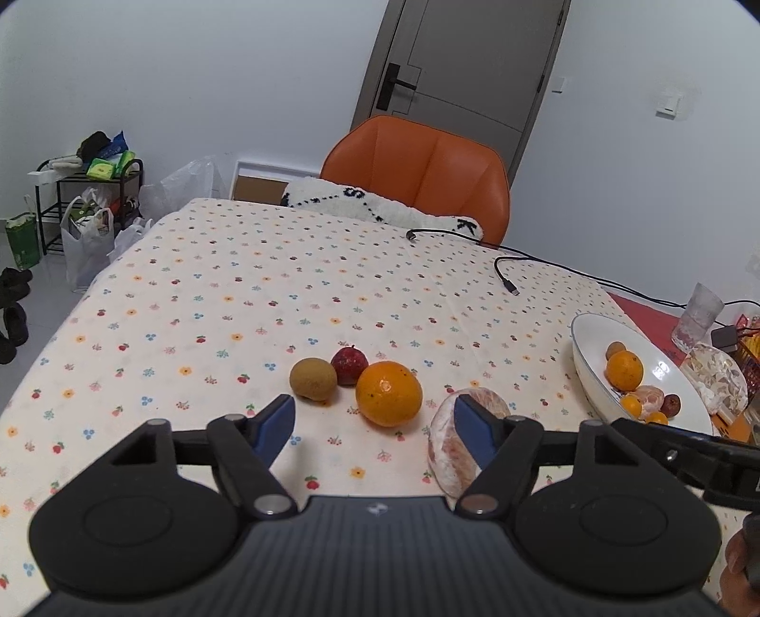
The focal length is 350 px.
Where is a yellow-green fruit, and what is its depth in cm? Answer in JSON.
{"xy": [312, 376], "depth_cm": 19.7}
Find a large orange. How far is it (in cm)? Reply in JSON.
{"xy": [389, 393], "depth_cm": 18.9}
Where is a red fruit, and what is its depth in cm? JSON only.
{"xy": [349, 363], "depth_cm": 21.8}
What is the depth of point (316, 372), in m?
0.20
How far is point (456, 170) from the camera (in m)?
0.83
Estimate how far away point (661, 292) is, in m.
0.83
